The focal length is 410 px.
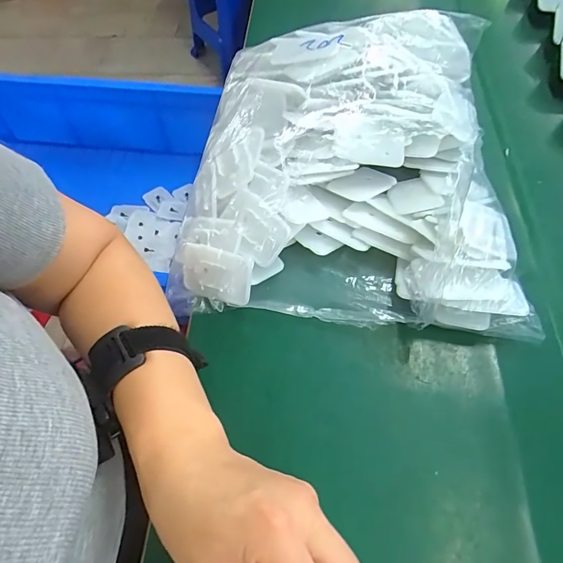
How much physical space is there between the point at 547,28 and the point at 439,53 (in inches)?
10.03

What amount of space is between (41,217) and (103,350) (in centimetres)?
8.7

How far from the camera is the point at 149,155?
31.21 inches

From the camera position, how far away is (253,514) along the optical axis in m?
0.176

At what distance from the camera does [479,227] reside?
308 mm

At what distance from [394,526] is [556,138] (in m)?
0.424

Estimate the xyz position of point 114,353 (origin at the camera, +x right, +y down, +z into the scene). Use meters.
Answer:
(-0.102, 0.044, 0.250)

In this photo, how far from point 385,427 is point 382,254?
0.464 ft

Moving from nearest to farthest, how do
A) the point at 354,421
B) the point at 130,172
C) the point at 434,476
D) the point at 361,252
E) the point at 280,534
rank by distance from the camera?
the point at 280,534 → the point at 434,476 → the point at 354,421 → the point at 361,252 → the point at 130,172

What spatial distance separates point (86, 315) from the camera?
11.23 inches

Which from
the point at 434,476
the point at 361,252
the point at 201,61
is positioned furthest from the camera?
the point at 201,61

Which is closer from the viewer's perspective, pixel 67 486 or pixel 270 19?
pixel 67 486

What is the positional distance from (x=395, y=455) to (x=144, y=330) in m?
0.195

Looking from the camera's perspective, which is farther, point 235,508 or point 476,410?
point 476,410

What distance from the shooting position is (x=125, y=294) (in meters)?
0.297

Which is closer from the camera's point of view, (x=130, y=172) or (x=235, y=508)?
(x=235, y=508)

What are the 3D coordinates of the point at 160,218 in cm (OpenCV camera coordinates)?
(-21.1, -11.0, 71.4)

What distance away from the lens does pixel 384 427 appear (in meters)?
0.296

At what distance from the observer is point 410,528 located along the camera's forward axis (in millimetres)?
261

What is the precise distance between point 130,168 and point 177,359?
2.163 ft

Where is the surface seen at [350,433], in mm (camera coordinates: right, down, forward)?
(51, 112, 297)

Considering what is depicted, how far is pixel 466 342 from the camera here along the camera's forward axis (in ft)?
1.055

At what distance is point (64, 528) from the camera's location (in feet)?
0.579
